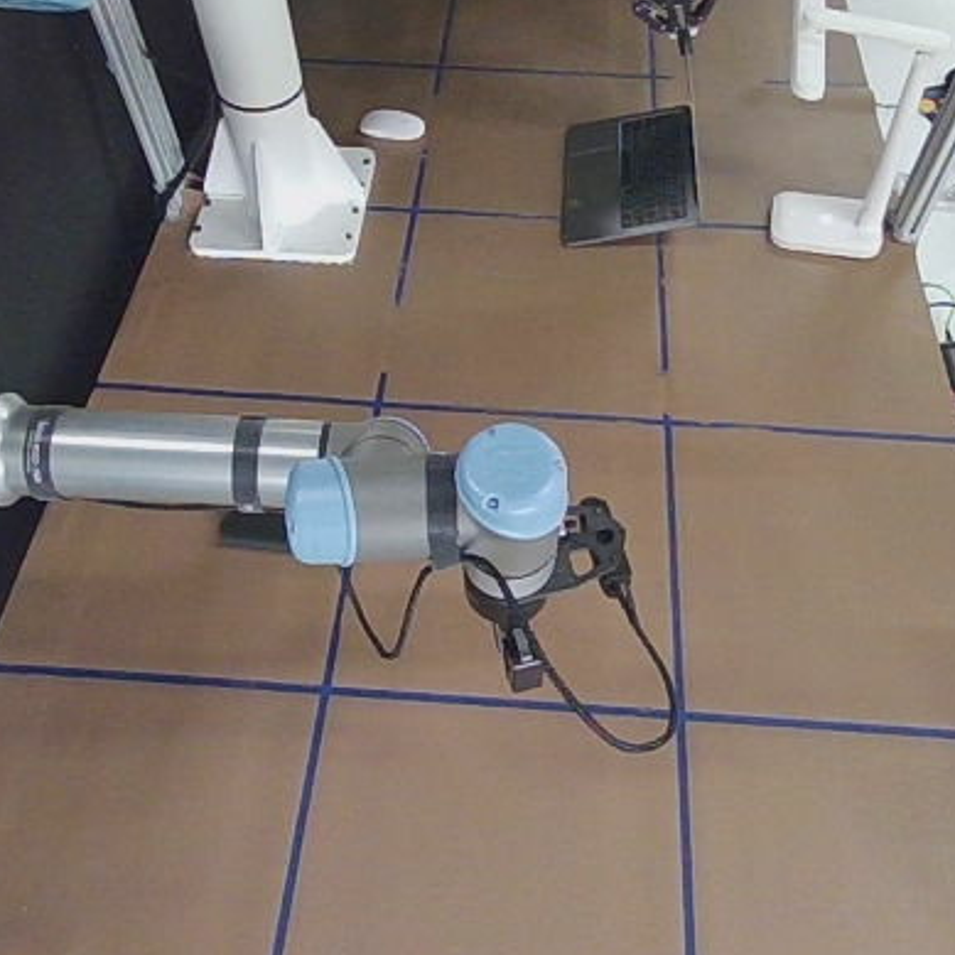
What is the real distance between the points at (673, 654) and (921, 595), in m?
0.32
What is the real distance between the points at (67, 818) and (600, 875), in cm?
55.6
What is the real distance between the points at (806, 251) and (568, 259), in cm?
37.5
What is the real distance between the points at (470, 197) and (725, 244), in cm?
42.3
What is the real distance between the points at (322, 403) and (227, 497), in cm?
52.4
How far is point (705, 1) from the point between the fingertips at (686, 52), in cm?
9.3
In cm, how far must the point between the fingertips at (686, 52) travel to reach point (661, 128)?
20.5
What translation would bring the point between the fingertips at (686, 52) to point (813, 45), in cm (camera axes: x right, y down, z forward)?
12.4, 7.0, -18.6
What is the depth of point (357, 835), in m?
0.94
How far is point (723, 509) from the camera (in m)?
1.16
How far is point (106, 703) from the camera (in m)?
1.01
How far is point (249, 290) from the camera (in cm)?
138.0
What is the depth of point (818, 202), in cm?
146.6
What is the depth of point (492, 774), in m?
0.97
